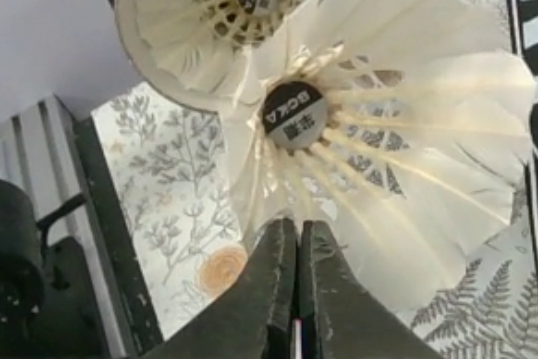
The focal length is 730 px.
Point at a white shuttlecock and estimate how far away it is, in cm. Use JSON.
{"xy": [376, 121], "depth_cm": 16.0}
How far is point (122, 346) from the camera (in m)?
0.48
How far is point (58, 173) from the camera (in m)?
0.64
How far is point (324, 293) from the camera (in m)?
0.10
